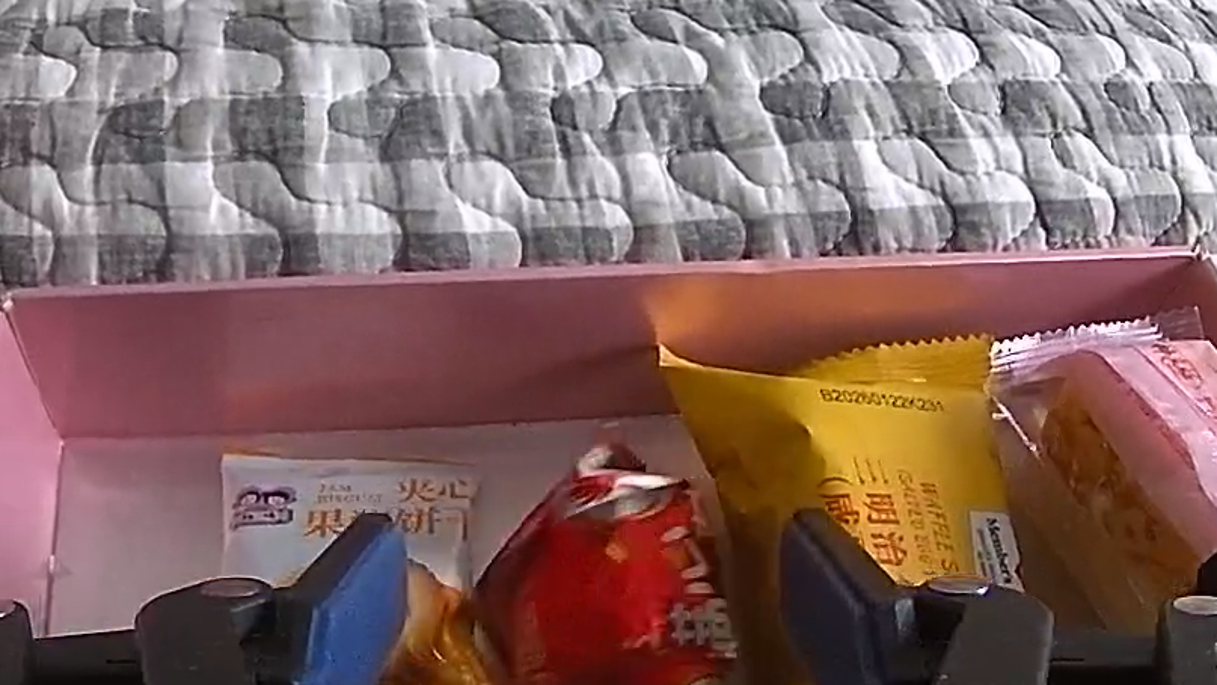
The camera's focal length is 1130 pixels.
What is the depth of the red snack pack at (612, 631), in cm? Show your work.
Real size ≈ 3.7 cm
Endpoints: (501, 664), (724, 598)
Size in the image = sqrt((724 - 501)^2 + (664 - 598)^2) = 233 px
Depth = focal length * real size / size in the image = 1130 * 3.7 / 233 = 17.9 cm
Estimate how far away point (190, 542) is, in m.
0.199
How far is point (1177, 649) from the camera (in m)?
0.082
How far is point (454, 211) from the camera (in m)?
0.240
